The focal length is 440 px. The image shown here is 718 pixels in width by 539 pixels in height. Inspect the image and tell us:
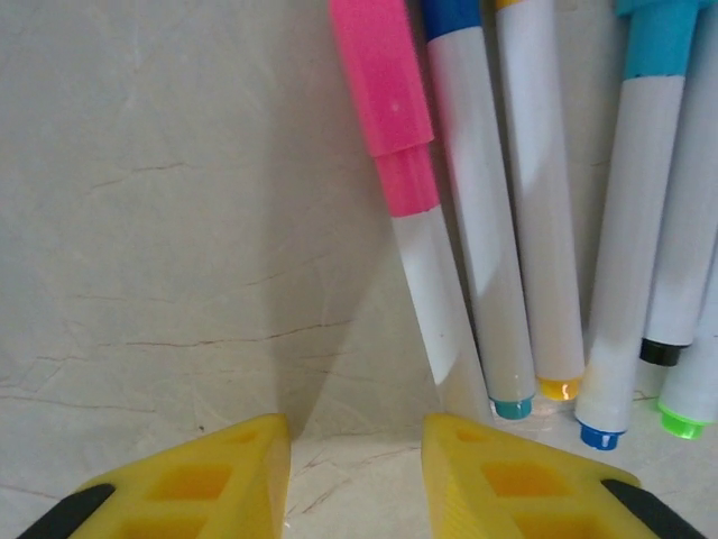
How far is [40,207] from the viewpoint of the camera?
80 millimetres

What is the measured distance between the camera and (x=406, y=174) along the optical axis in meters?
0.07

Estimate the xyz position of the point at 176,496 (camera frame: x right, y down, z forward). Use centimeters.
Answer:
(-2.8, 3.6, 7.1)

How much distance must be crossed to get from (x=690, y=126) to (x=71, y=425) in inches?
5.25

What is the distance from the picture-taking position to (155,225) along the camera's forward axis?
8.2 cm

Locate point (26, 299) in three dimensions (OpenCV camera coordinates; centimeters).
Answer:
(-6.3, 0.5, 8.4)

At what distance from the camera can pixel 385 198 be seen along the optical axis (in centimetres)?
8.4

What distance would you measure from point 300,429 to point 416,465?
28mm

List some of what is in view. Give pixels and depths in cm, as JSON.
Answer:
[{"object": "pink cap", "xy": [381, 79], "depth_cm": 6.8}]

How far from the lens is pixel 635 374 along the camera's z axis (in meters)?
0.09

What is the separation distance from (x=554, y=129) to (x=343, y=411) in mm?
69

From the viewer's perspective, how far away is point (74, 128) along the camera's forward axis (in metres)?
0.08

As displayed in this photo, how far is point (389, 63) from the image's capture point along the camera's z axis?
0.07m

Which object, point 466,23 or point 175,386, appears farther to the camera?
point 175,386

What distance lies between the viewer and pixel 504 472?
7.1 centimetres

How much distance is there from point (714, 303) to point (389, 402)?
68 mm
